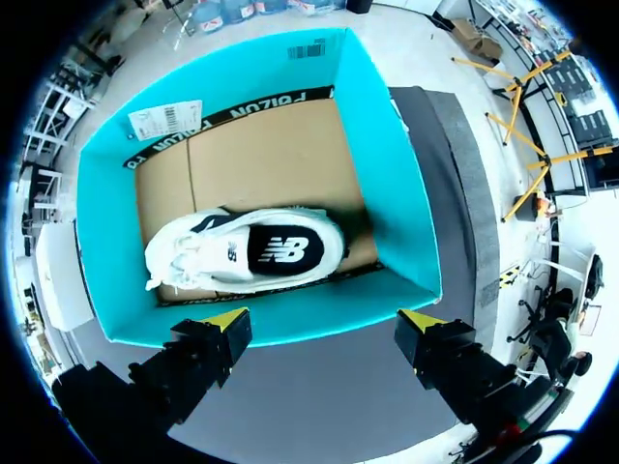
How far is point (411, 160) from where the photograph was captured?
0.446 feet

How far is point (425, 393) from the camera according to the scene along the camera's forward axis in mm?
320

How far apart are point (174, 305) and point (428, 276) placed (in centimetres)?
35.4

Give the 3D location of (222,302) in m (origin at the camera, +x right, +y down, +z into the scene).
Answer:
(-0.141, 0.090, 0.249)

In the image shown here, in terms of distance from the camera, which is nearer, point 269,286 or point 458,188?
point 269,286

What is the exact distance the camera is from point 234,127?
0.26 meters

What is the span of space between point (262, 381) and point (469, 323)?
0.43m

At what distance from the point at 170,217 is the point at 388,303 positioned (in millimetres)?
336

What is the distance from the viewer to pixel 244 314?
0.326 ft

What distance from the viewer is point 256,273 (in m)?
0.22

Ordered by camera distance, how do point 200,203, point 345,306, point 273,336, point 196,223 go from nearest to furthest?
1. point 273,336
2. point 345,306
3. point 196,223
4. point 200,203

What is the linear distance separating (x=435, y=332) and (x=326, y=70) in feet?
0.94

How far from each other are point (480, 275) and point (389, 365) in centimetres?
24.8

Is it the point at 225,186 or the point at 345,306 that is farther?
the point at 225,186

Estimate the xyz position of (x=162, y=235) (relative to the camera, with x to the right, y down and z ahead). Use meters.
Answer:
(-0.219, -0.003, 0.211)

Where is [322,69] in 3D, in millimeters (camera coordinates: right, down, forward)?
(-2, -214, 192)

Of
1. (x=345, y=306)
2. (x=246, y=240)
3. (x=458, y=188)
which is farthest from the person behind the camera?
(x=458, y=188)

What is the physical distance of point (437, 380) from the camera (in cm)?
5.7

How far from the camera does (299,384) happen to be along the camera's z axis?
0.984 ft

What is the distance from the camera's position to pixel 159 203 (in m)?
0.26

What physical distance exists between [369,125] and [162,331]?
329 mm

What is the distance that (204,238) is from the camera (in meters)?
0.18

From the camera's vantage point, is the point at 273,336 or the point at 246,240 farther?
the point at 246,240
